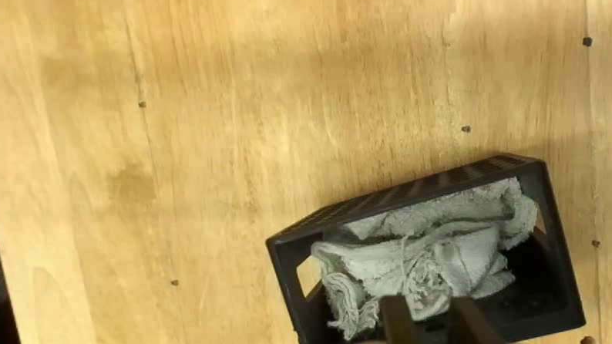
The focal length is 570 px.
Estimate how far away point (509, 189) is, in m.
0.306
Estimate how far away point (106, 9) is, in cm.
40.8
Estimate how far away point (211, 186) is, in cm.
42.1
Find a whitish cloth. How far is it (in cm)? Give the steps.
Pixel: (418, 254)
Opposite edges: (324, 288), (531, 230)
Size in pixels = √((531 − 324)² + (288 − 230)²) = 215 px
True size ≈ 11.7 cm
Depth = focal length × true size ÷ size in pixels = 570 × 11.7 ÷ 215 = 31.0 cm
